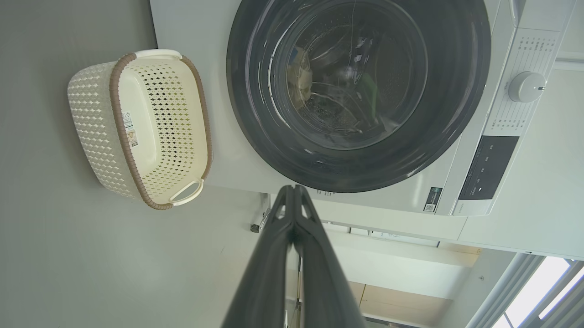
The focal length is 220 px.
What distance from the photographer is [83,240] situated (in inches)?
15.52

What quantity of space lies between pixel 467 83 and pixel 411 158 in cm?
15.6

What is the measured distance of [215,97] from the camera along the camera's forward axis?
49.8 centimetres

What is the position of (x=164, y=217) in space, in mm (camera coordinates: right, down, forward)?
(-360, 165, 616)

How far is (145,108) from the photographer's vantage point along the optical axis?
499 millimetres

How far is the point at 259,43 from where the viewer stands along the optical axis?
420 millimetres

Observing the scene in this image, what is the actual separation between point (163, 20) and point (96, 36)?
130mm

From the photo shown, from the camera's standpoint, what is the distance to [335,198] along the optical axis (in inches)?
21.05

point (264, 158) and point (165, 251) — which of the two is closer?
point (264, 158)

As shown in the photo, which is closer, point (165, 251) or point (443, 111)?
point (443, 111)

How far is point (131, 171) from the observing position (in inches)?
12.65

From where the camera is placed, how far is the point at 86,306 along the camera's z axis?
0.402m

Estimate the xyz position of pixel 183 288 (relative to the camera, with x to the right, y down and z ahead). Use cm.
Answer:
(-36.7, 43.3, 72.7)

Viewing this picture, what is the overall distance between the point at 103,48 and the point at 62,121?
0.164 metres

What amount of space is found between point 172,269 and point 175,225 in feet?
0.451

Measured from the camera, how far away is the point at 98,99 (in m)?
0.296

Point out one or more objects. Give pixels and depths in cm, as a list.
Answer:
- round dial (524, 86): 37.4 cm
- dark control panel (488, 166): 44.5 cm

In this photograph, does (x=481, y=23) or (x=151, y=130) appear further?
(x=151, y=130)
